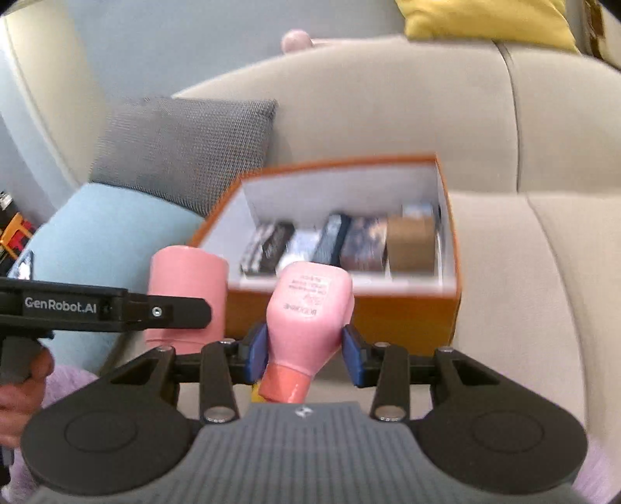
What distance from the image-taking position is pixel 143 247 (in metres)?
0.466

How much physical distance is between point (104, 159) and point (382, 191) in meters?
0.664

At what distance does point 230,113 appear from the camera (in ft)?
1.630

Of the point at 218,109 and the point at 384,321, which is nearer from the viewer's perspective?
the point at 384,321

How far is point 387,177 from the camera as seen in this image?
0.376 meters

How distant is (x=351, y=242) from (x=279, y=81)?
0.356 m

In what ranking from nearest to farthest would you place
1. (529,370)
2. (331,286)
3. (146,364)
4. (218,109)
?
(146,364) → (331,286) → (529,370) → (218,109)

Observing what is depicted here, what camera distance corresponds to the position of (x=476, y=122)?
1.328 feet

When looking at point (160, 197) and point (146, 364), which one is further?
point (160, 197)

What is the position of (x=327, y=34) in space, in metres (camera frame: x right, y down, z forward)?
(0.029, -0.534, 0.533)

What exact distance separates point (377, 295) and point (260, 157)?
422mm

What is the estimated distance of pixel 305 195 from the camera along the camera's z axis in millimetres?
433

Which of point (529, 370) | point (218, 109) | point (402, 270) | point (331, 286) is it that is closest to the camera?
point (331, 286)

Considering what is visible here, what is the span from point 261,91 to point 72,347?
1.916 feet

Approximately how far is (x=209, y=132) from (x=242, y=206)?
0.200 metres

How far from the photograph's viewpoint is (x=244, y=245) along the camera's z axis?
45.2 centimetres

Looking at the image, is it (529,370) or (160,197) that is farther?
(160,197)

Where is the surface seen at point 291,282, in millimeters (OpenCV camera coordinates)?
(-12, 11, 144)

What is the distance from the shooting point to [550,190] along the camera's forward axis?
38.9cm

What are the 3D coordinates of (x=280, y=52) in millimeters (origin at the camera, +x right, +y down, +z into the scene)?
(-90, -534, 600)

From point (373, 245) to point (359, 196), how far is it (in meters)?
0.076

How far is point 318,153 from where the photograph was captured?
1.856 ft

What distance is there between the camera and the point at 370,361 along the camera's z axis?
0.093 m
